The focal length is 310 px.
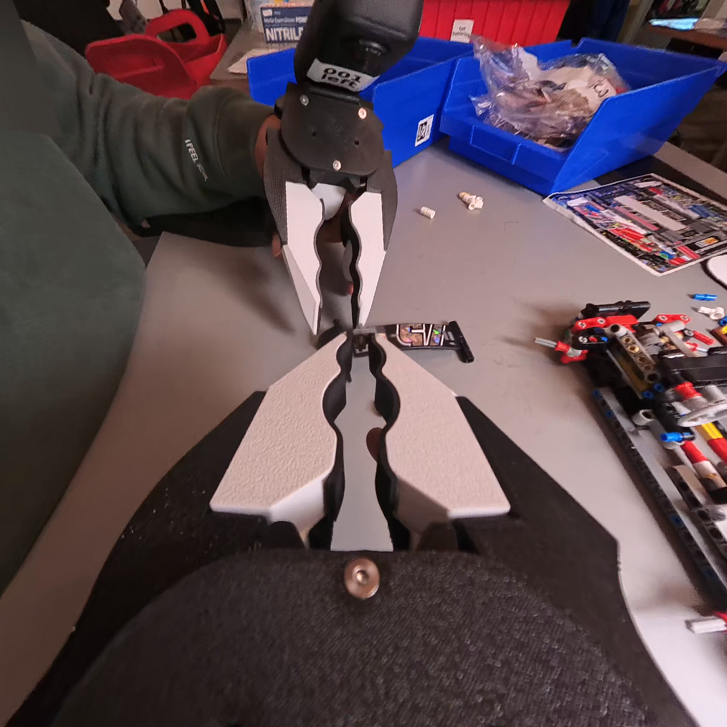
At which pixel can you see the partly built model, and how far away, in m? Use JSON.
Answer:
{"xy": [649, 373], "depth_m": 0.187}

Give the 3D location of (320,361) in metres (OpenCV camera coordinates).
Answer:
(-0.016, -0.001, 0.110)

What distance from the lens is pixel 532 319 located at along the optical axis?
26.5 centimetres

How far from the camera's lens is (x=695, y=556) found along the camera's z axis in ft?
0.516

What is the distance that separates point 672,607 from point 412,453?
186 mm

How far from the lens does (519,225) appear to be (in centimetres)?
35.4

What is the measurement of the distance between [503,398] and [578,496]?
0.071 metres

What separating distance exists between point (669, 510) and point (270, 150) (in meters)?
0.319

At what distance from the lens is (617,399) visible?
0.685 feet

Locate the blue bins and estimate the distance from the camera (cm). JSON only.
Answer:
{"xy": [590, 130], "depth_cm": 32.1}

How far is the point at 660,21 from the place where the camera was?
1.479 metres

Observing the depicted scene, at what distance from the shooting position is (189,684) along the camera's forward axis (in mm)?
39

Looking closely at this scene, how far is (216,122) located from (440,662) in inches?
15.30

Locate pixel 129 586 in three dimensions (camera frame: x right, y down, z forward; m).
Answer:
(-0.040, 0.038, 0.052)

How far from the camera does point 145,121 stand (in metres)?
0.280

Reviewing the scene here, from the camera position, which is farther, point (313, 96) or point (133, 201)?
point (133, 201)

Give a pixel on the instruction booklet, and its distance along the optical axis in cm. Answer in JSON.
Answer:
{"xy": [645, 224], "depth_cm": 35.5}

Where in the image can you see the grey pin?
[360,333]

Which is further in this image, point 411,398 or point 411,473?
point 411,398

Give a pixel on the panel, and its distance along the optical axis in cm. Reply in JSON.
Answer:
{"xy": [421, 334], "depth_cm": 23.6}

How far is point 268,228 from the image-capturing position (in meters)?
0.323

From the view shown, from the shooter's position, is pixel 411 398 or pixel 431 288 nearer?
pixel 411 398
